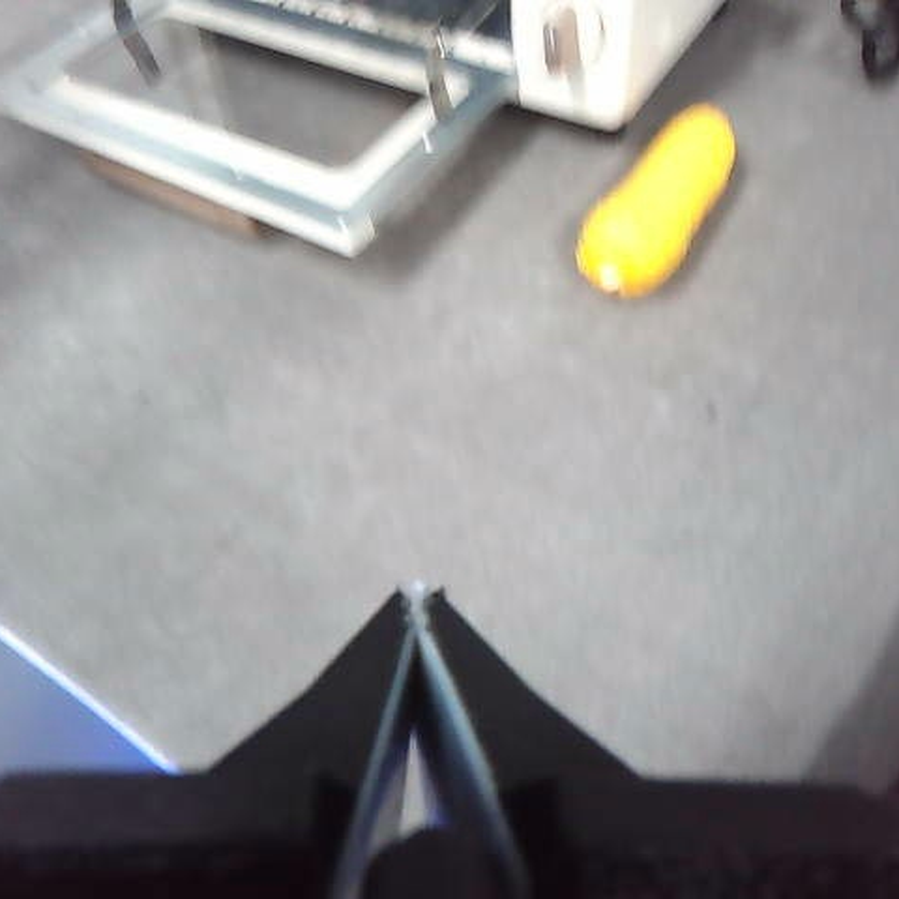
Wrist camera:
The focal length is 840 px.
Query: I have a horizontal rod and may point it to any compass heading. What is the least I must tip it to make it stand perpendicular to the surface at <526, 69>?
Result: approx. 3 degrees
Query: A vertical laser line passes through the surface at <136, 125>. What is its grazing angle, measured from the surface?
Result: approx. 87 degrees
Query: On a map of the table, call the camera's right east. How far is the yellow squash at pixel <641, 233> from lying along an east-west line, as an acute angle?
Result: approx. 55 degrees
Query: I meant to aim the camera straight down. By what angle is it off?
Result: approx. 33 degrees
